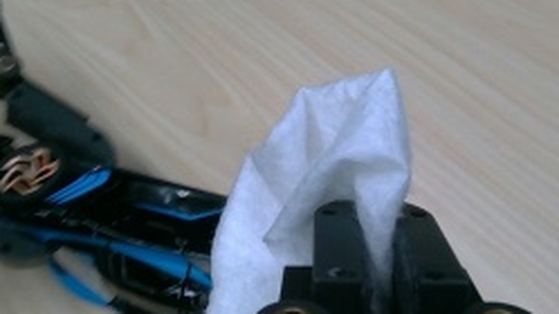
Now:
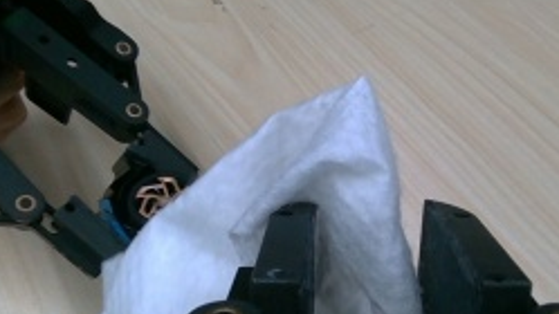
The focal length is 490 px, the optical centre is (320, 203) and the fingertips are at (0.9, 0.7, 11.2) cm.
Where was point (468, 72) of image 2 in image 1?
[361, 20]
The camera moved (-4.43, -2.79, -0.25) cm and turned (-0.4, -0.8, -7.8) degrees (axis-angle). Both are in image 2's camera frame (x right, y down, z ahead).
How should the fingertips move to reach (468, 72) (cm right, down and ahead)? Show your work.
Same point in image 1: (361, 20)
Lens distortion: small
With the camera's turn undone = (361, 20) rotated by (0.4, 0.8, 7.8) degrees = (393, 24)
Disparity in x = 393 - 468 = -75 px
Pixels from centre = 393 - 320 = 73 px
Depth = (focal length · move right - pixels from centre · move ahead) / disparity = (490 · (-4.43) - 73 · (-0.25)) / (-75) = (-2170.7 - (-18.25)) / (-75) = -2152.45 / (-75) = 28.7 cm
Right of the camera = (x - centre x) · depth / focal length = (468 - 320) · 28.7 / 490 = 8.7 cm
Down from the camera = (y - centre y) · depth / focal length = (72 - 203) · 28.7 / 490 = -7.7 cm
Offset = (right, down, depth) - fingertips = (8.7, -7.7, 28.7) - (0.9, 0.7, 11.2) = (7.8, -8.4, 17.5) cm
Would closing now pinch that exact spot? no
